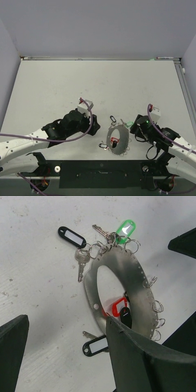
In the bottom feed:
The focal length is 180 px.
Distance from the end of the fingers to the red plastic tag located at (119,306), please. Roughly is fine. Write numbers in words.
Answer: sixteen centimetres
